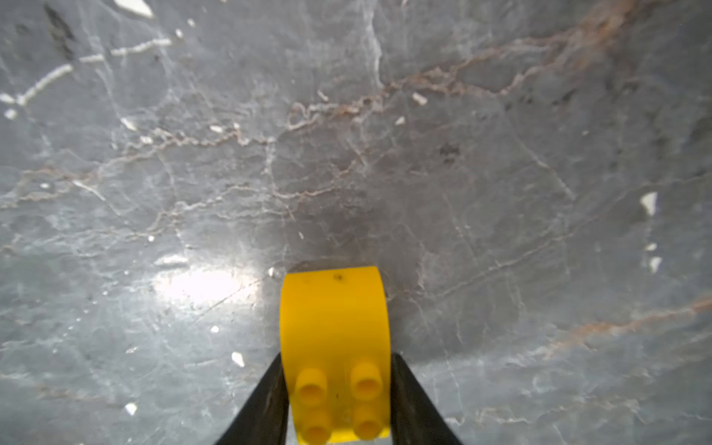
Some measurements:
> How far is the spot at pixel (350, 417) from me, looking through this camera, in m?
It's roughly 0.077 metres from the lens.
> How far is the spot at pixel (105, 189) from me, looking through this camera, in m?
It's roughly 0.072 metres from the lens.
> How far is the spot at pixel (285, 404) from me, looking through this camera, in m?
It's roughly 0.079 metres from the lens.
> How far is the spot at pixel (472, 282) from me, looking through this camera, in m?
It's roughly 0.088 metres from the lens.
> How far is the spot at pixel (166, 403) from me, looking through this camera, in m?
It's roughly 0.100 metres from the lens.
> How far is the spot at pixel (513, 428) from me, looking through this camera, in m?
It's roughly 0.114 metres from the lens.
